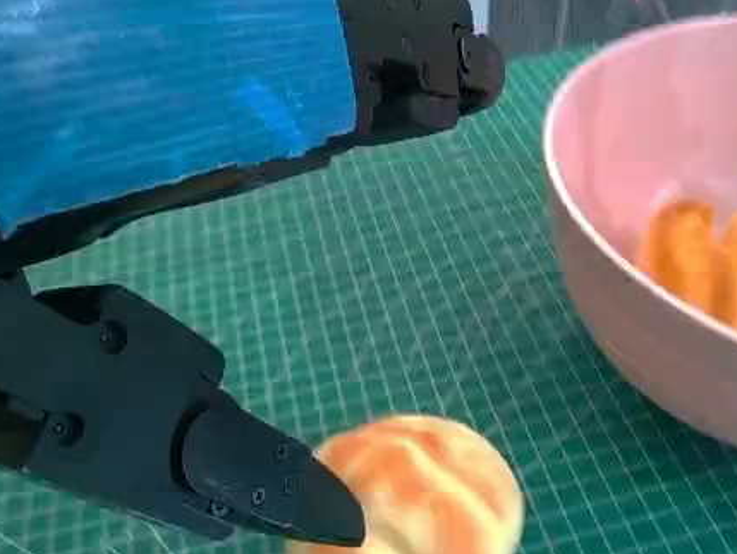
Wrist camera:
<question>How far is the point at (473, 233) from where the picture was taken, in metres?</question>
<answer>0.346</answer>
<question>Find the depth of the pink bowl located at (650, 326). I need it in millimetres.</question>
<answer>196</answer>
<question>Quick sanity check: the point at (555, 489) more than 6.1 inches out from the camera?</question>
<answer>yes</answer>
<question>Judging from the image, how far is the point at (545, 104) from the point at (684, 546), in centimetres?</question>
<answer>28.5</answer>
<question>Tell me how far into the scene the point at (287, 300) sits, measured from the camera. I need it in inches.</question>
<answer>12.6</answer>
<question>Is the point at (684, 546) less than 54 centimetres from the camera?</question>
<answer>yes</answer>
